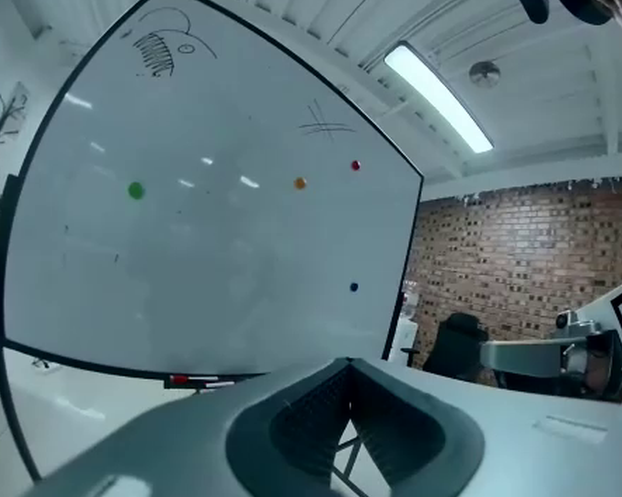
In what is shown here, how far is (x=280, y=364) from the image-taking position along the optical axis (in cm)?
54.9

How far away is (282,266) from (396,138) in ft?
7.995

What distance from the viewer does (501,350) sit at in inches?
4.93

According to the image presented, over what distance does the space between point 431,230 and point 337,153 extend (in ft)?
7.719

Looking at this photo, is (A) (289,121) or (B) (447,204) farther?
(B) (447,204)

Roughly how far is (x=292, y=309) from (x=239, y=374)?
0.711 ft

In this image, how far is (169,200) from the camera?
0.398m

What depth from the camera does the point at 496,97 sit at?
3.817 feet

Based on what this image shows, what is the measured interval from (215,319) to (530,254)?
234.4 cm

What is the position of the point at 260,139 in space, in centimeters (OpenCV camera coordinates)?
(-12.8, -26.2, 49.1)

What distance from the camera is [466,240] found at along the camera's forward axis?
1962 millimetres

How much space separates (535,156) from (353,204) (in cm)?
244.6

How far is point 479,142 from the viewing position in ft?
4.348

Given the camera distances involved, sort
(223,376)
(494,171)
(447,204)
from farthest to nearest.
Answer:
1. (447,204)
2. (494,171)
3. (223,376)

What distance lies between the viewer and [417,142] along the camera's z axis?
2.081 metres

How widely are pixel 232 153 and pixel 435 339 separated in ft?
8.012

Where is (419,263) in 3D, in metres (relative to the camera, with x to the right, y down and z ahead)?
(1.384, 0.185, 2.488)

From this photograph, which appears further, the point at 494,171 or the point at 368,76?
the point at 494,171

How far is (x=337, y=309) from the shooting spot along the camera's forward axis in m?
0.657

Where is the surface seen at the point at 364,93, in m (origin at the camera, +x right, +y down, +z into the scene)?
(0.428, -1.411, 1.641)

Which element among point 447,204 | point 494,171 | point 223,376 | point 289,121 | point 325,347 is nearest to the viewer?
point 223,376

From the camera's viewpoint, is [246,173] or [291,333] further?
[291,333]

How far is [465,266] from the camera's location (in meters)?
1.898
